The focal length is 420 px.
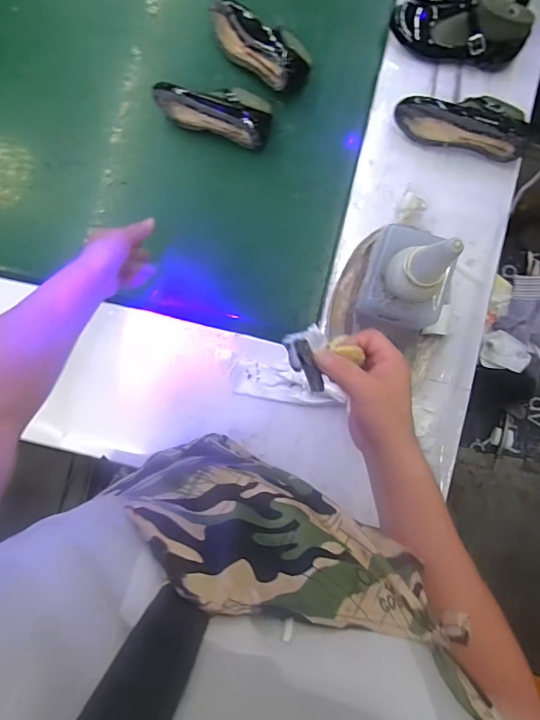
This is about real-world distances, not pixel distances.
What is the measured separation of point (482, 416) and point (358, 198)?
0.446m

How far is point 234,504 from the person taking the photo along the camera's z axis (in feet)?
1.004

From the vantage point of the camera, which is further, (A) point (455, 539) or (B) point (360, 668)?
(A) point (455, 539)

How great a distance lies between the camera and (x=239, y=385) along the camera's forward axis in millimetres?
664

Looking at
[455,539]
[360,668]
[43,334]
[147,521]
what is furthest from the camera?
[43,334]

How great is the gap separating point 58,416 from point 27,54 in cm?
68.2

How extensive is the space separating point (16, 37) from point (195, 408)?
76.6 centimetres

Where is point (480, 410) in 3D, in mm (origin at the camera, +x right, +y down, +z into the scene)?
(383, 92, 758)

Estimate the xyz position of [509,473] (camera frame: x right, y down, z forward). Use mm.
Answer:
(772, 367, 1352)

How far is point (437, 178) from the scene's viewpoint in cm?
66.7

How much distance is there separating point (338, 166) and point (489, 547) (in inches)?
52.79

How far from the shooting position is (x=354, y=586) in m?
0.260

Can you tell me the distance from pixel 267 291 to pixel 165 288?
200 mm

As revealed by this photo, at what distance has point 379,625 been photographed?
0.808 ft

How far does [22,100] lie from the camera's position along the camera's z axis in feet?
2.577

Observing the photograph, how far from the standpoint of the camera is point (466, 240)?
0.660 metres

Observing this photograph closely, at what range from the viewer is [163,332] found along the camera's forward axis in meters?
0.673

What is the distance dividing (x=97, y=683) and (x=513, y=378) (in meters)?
0.768

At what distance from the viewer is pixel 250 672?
0.176m

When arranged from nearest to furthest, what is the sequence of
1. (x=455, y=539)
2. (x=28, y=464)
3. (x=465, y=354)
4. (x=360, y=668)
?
(x=360, y=668) < (x=455, y=539) < (x=465, y=354) < (x=28, y=464)

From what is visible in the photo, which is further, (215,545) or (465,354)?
(465,354)

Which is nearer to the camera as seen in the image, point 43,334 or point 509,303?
point 43,334

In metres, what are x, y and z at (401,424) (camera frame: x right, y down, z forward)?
(0.121, 0.059, 0.382)
